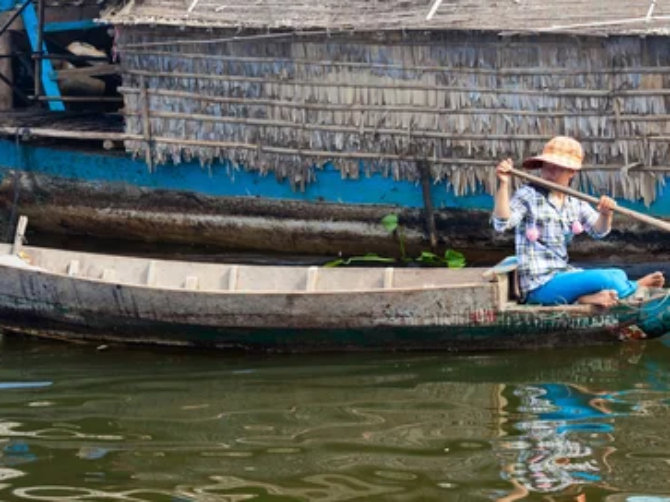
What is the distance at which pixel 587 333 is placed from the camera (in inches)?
372

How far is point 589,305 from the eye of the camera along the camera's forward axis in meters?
9.29

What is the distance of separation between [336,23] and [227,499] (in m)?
6.26

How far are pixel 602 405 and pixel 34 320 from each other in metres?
4.14

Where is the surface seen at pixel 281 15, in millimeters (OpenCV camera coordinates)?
(-473, -2074, 12671)

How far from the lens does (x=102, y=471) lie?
7474 millimetres

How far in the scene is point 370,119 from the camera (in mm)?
12679

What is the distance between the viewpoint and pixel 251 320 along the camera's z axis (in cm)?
969

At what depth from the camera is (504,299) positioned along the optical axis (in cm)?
945

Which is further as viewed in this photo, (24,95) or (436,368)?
(24,95)

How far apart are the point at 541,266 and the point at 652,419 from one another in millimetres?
1542

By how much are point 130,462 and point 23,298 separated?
289 cm

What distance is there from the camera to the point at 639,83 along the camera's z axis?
1180cm

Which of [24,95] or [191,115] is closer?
[191,115]

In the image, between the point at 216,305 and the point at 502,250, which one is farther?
the point at 502,250

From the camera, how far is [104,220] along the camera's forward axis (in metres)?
14.3

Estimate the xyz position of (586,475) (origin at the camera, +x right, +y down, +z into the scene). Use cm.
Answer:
(127, 114, 726)

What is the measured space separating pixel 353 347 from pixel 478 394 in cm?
120

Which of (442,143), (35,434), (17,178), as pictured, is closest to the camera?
(35,434)

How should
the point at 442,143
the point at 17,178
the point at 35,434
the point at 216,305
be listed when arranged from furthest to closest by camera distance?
the point at 17,178, the point at 442,143, the point at 216,305, the point at 35,434

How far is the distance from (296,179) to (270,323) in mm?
3597

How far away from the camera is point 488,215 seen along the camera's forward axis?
12.5 m

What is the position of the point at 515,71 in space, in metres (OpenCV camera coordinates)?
(1.51, -1.50, 12.08)
